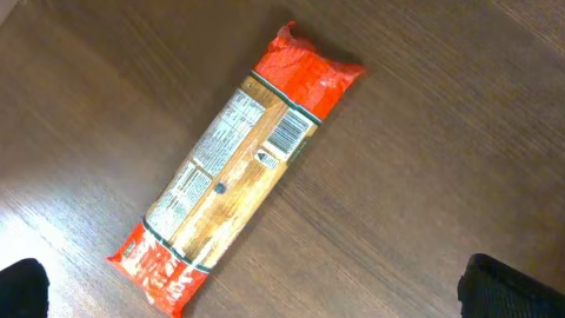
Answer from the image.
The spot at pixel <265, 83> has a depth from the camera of 34.8 cm.
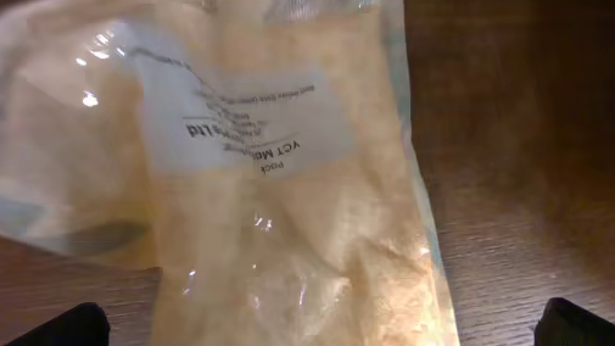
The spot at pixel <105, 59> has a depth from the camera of 13.8 cm.
